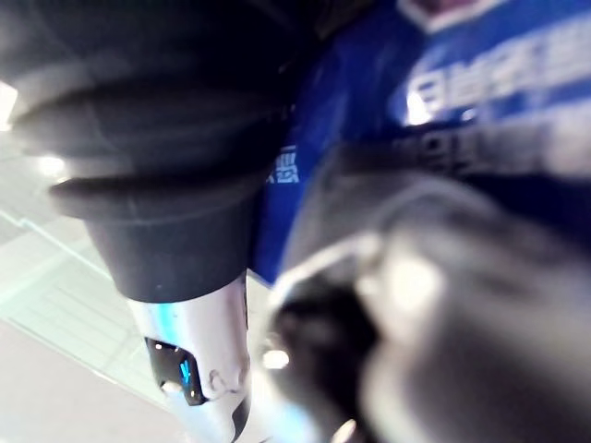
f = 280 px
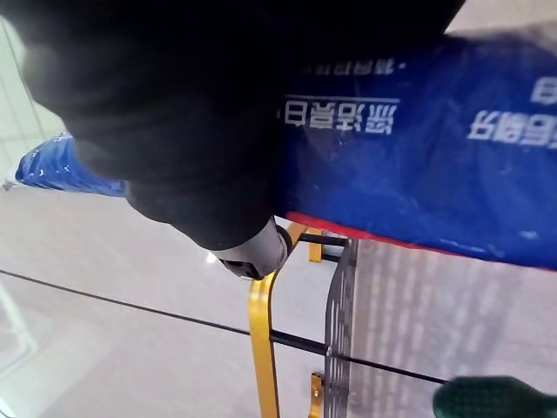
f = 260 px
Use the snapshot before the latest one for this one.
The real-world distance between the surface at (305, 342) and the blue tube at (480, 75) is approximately 0.084 metres.
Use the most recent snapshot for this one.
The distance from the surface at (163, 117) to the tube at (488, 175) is 0.063 metres.
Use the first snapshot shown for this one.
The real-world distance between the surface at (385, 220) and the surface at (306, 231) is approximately 0.030 metres.
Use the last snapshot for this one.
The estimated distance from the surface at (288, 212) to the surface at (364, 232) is 0.022 metres.
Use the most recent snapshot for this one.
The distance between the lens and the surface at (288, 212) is 0.076 metres.
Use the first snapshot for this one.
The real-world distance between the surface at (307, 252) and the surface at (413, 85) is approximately 0.057 metres.
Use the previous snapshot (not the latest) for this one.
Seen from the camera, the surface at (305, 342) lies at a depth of 0.078 metres.
